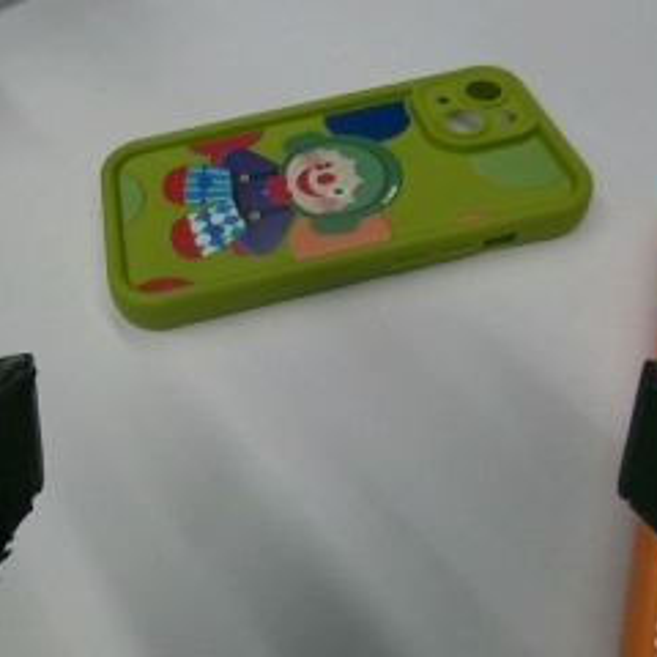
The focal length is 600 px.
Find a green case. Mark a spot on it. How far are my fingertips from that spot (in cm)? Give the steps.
Where the fingertips would meet: pixel (318, 363), depth ≈ 11.2 cm
Green case: pixel (272, 206), depth ≈ 18.8 cm
Forward = object depth - fingertip depth = 18.8 - 11.2 = 7.6 cm
Right of the fingertips ≈ -0.8 cm
Down from the fingertips ≈ -4.5 cm
Distance = √(forward² + right² + down²) = √(7.6² + (-0.8)² + (-4.5)²) = 8.9 cm
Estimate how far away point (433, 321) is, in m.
0.17
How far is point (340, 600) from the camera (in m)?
0.13
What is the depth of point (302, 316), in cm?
17.8
